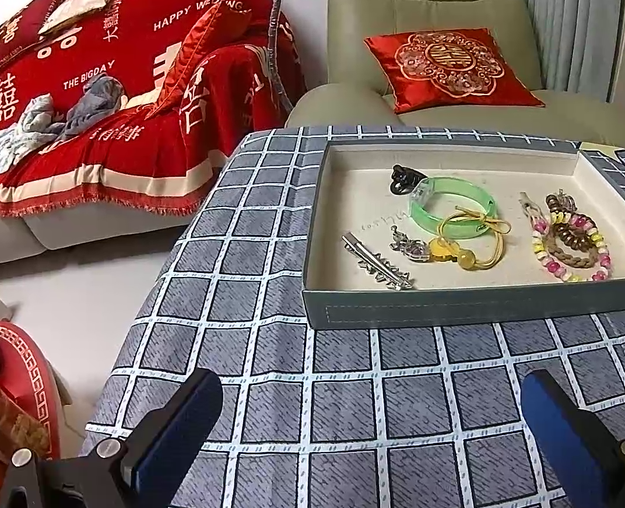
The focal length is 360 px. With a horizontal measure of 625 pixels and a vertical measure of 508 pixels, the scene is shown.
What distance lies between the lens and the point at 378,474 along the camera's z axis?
14.7 cm

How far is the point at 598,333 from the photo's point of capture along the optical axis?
0.179m

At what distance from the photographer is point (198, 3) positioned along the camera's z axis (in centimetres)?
115.5

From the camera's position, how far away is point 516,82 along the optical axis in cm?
81.1

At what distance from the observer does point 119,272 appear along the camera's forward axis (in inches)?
46.65

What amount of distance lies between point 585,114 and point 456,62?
387 mm

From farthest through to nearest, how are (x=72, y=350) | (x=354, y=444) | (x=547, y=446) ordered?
1. (x=72, y=350)
2. (x=354, y=444)
3. (x=547, y=446)

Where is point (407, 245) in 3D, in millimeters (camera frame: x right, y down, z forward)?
(70, -7, 259)

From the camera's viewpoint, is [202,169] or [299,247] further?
[202,169]

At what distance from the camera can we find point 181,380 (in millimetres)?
204

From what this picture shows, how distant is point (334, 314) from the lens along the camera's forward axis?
0.209 meters

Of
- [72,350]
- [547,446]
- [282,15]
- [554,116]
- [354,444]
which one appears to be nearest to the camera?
[547,446]

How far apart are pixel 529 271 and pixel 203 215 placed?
28.3 centimetres

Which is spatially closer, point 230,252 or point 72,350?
point 230,252

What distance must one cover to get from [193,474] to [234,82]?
0.828 m

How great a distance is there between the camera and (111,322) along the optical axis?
101.7cm

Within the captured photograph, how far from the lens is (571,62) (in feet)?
2.967

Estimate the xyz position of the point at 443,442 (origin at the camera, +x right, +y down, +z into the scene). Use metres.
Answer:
(0.063, 0.095, 0.153)

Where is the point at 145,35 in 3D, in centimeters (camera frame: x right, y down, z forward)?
(-74.3, -91.0, 119.7)

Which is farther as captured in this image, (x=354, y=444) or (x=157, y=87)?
(x=157, y=87)

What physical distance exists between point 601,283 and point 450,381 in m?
0.117

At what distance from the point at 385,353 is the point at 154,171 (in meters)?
0.905

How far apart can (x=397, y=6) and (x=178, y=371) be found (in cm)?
125.6
